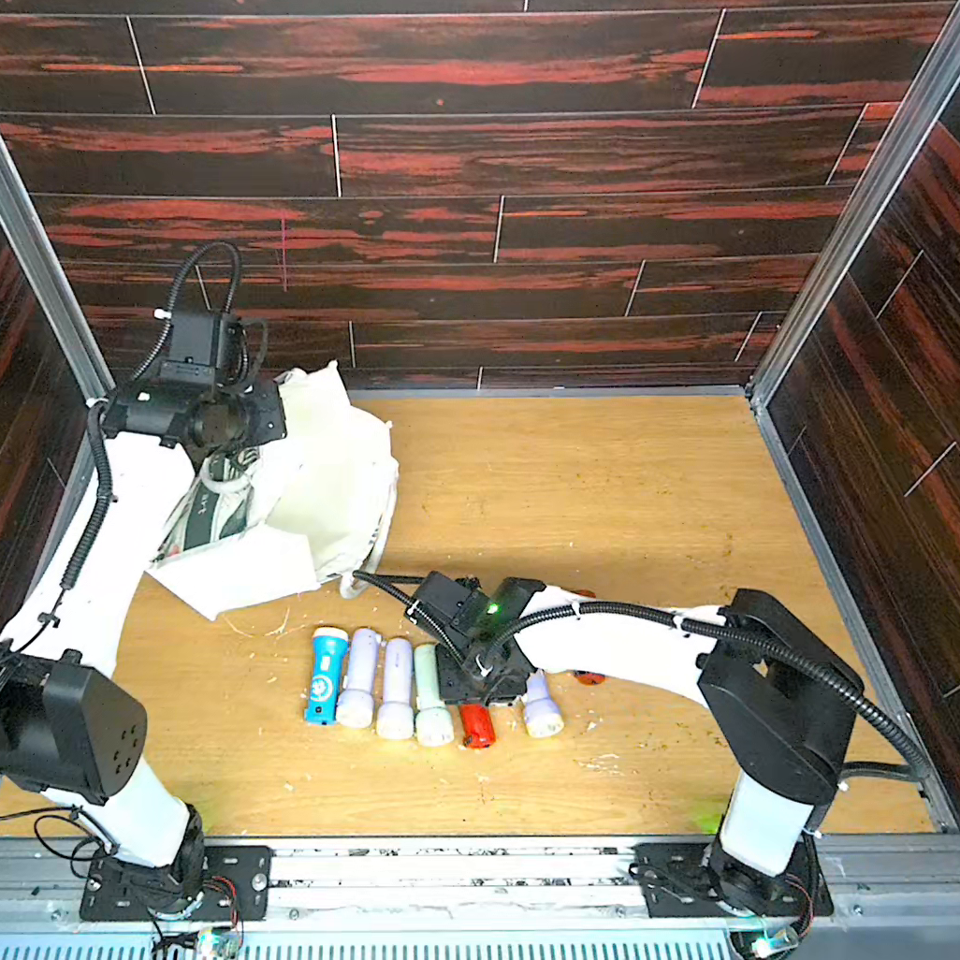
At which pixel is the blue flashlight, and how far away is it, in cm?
(328, 653), 88.4 cm
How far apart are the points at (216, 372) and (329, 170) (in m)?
0.444
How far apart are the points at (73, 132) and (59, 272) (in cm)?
24.3
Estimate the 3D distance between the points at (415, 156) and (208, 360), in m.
0.464
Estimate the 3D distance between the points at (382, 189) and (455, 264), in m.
0.155
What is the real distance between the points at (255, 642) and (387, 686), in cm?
19.9
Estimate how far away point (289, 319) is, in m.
1.092
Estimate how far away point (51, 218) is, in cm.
98.2
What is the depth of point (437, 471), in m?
1.116
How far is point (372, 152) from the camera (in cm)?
88.8
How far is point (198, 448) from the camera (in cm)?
56.6
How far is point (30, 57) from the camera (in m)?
0.817
